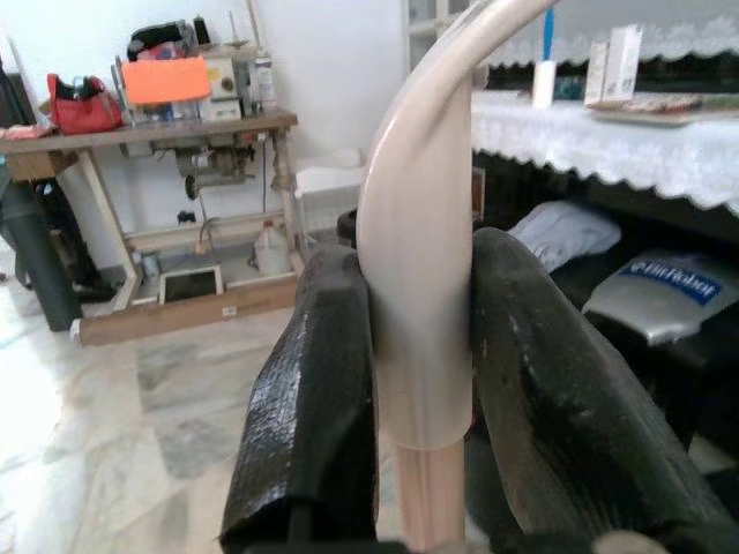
| camera depth of pixel (443, 391) | 0.093 m |
| pixel (719, 169)-pixel (423, 391) closer to camera | pixel (423, 391) |
| pixel (455, 144) camera distance | 0.076 m |
| pixel (338, 276) camera distance | 0.081 m |
